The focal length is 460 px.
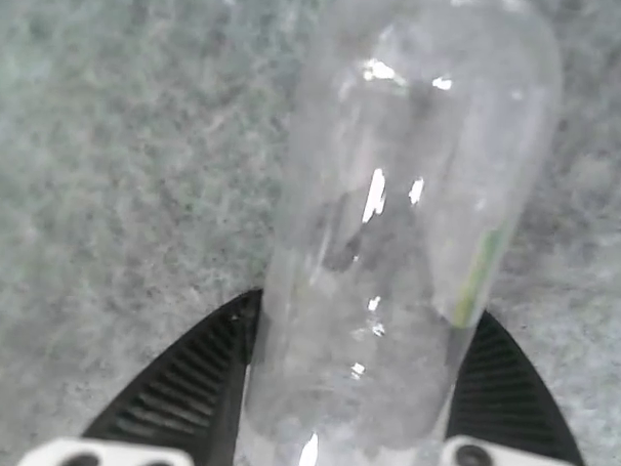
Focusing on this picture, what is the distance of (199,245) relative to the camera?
0.370ft

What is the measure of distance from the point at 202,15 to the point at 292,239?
0.049 metres

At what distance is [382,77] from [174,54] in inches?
1.69

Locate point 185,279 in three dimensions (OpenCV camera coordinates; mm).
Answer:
(-31, 12, 117)

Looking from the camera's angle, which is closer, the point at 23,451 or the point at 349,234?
the point at 349,234

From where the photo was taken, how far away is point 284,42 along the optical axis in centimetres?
9.4

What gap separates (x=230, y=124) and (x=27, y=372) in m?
0.092

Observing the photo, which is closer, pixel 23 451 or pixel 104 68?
pixel 104 68

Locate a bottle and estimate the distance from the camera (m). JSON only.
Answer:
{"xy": [411, 188], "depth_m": 0.094}

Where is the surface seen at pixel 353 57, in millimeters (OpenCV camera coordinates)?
(8, -32, 85)

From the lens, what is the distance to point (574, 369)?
12.7 centimetres

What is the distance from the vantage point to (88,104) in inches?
3.92

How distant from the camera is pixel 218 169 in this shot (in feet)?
0.344

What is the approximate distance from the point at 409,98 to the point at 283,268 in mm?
47

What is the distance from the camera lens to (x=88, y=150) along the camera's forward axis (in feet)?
0.340

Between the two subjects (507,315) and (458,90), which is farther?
(507,315)

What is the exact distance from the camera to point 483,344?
10.5 cm

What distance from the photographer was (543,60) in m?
0.089
